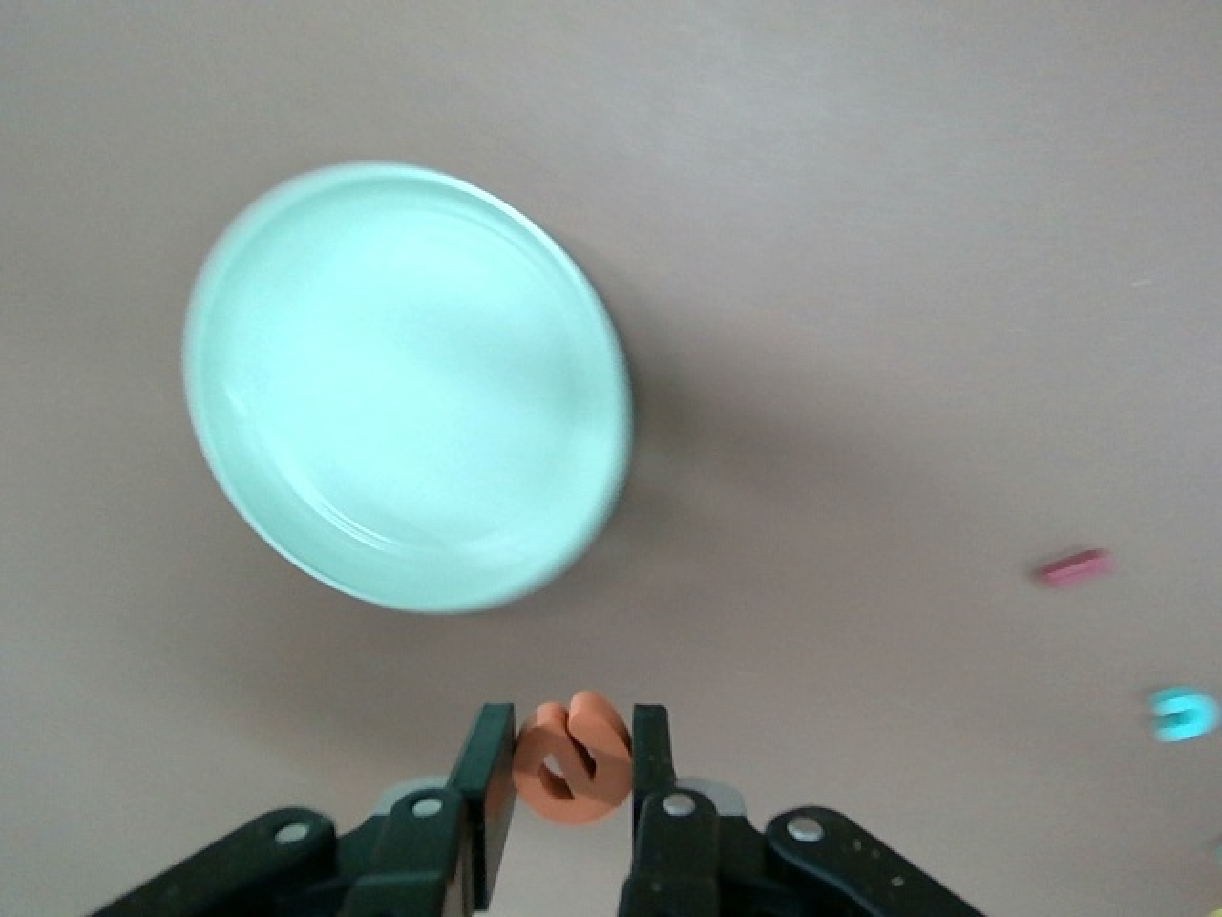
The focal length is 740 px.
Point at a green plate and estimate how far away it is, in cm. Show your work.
Pixel: (409, 402)
Opposite edges: (238, 219), (576, 557)
Size in the image = sqrt((576 - 238)**2 + (557 - 219)**2) = 478 px
Physical size ~ 20.1 cm
Depth = focal length * physical size / size in the image = 740 * 20.1 / 478 = 31.1 cm
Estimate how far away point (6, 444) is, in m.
0.378
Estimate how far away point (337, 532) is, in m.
0.361
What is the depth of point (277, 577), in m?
0.386
